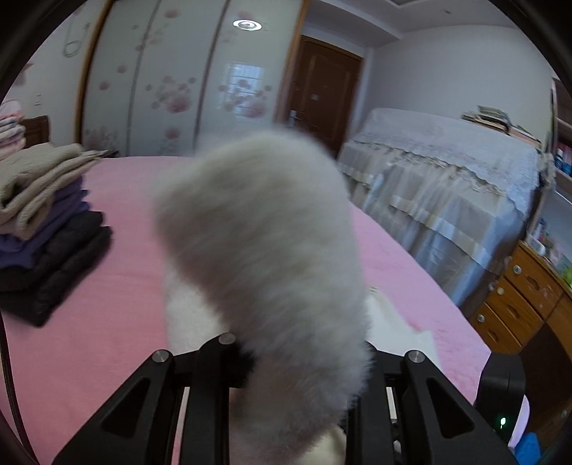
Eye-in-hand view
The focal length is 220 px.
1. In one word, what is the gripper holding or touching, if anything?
Cloth
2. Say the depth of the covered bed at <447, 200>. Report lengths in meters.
0.8m
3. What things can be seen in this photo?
There is a pale cloth, a pink-covered surface, stacks of folded clothes, a floral-patterned wardrobe, a door, a lace-covered object and a set of wooden drawers.
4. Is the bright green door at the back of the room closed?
The door at the back looks closed, but it is dark brown rather than bright green.
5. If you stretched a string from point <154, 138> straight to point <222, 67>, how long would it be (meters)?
0.9m
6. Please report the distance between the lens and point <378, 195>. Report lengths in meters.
1.3m
